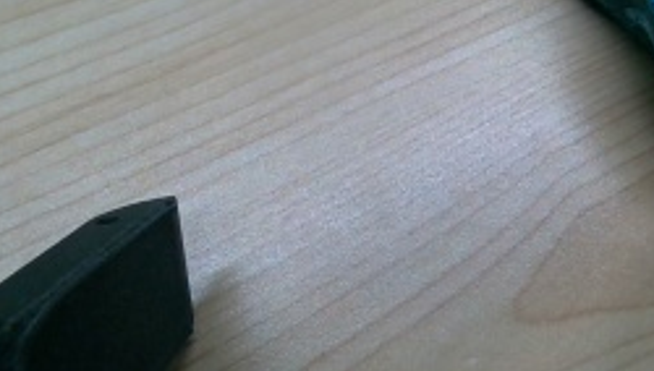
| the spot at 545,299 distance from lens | 9.4 cm |
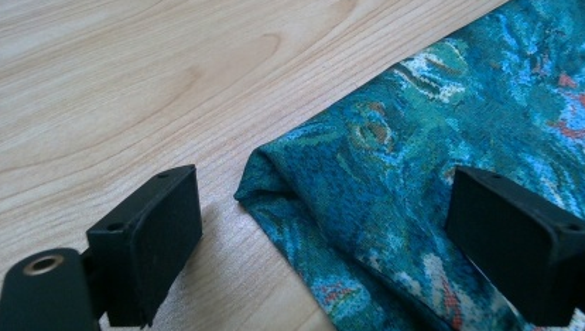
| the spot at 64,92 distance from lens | 12.7 cm |
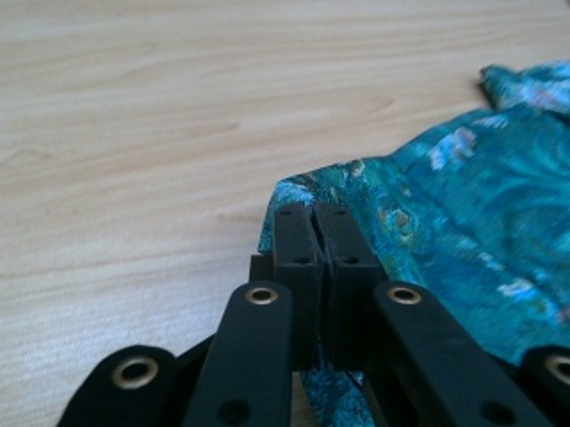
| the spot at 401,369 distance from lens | 6.1 cm |
